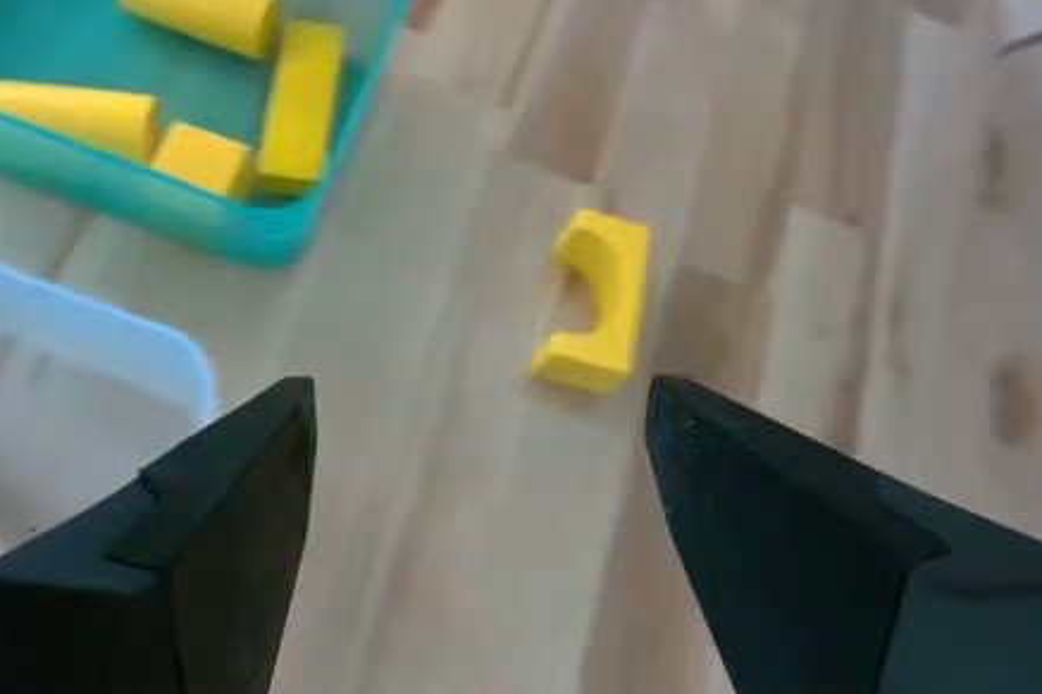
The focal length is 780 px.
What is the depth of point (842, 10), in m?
0.389
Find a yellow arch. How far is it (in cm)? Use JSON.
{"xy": [590, 299], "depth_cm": 30.6}
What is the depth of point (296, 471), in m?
0.091
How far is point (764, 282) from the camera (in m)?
0.321
